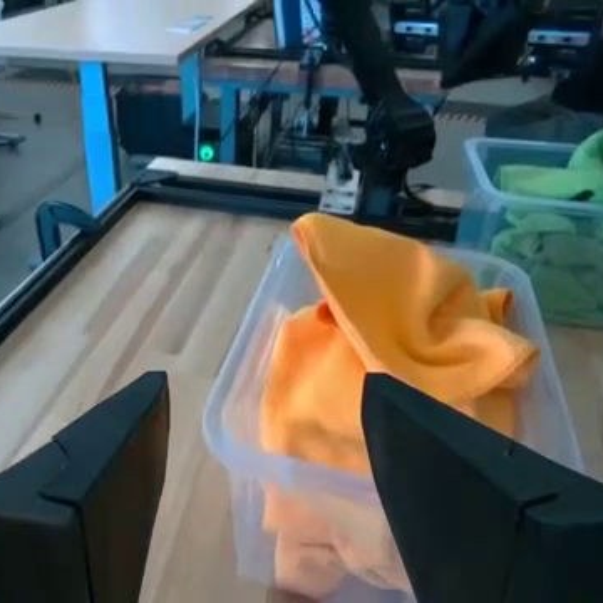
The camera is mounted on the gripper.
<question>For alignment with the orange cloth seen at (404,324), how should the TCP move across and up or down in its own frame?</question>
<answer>Right 95 millimetres / down 62 millimetres.</answer>
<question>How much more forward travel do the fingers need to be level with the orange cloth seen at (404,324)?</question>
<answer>About 198 millimetres.</answer>
